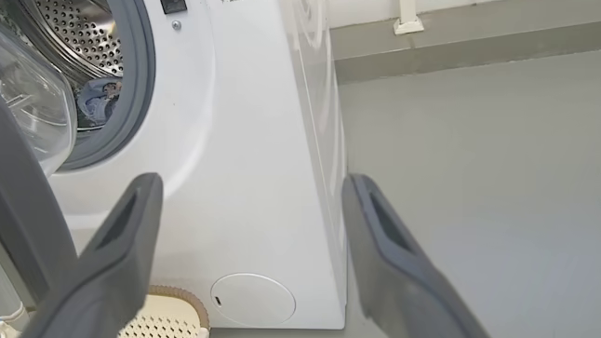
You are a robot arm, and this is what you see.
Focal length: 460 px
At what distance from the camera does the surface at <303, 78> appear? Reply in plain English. The photo places the surface at <303, 78> at a depth of 0.416 m.
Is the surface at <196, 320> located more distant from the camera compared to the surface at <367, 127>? No.
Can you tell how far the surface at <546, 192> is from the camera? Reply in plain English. The distance between the camera and the surface at <546, 192> comes out to 0.703 m.
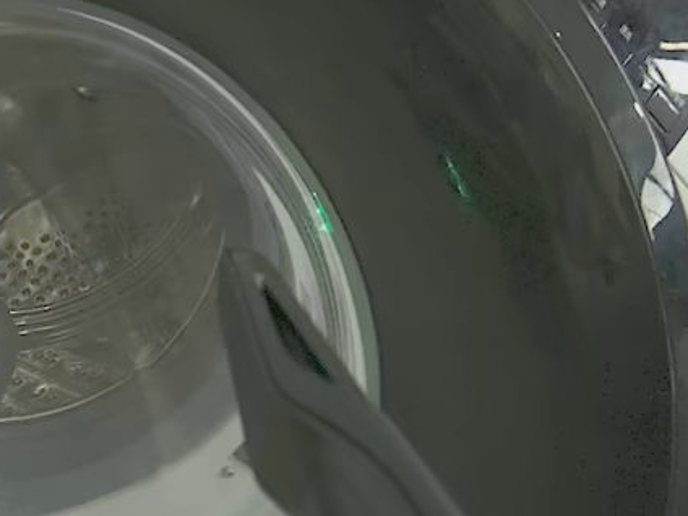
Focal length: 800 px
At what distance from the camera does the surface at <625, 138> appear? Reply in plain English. The photo places the surface at <625, 138> at a depth of 0.240 m.
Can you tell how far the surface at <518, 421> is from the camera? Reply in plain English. The distance between the camera and the surface at <518, 421> comes out to 0.279 m.
